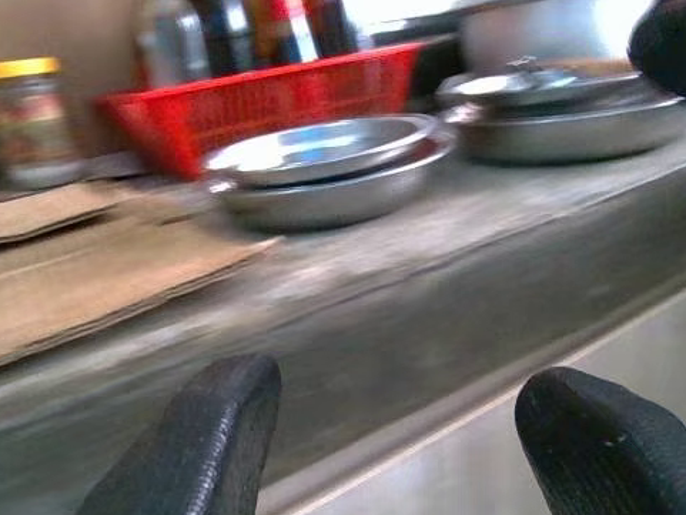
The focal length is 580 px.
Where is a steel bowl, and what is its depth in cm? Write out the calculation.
Position in the image: (350, 200)
Edge pixels: (233, 213), (432, 168)
Span in pixels = √((432 - 233)² + (213 - 168)²) = 204 px
Actual span ≈ 11.7 cm
Distance from the camera = focal length · actual span / span in pixels = 580 · 11.7 / 204 = 33.3 cm
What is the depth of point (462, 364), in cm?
29.1
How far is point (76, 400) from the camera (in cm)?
20.0
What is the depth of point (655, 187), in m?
0.330
